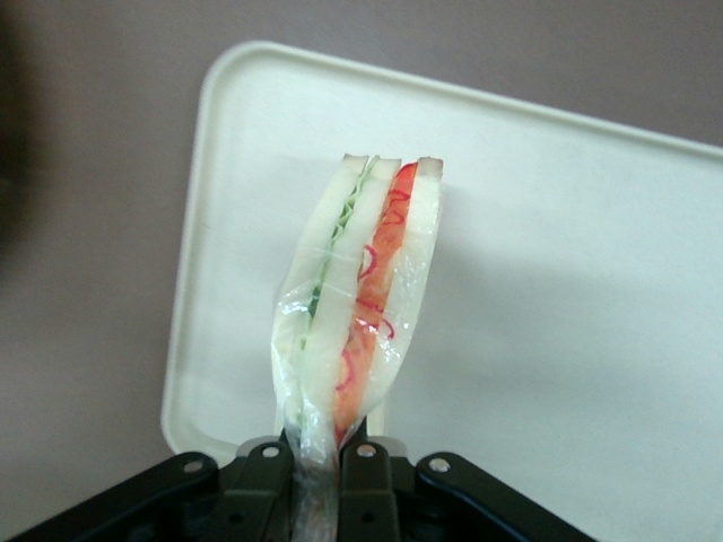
How much more distant than the sandwich located at (356, 298) is the tray located at (566, 317) in inches? Answer: 4.8 inches
How far into the scene is pixel (246, 25), counting from the camera in inches? Answer: 9.2 inches
Please report the distance between the lens and pixel (676, 150). Answer in inches. Answer: 9.0 inches
What is the depth value of pixel (374, 22) in inches? Answer: 9.0 inches
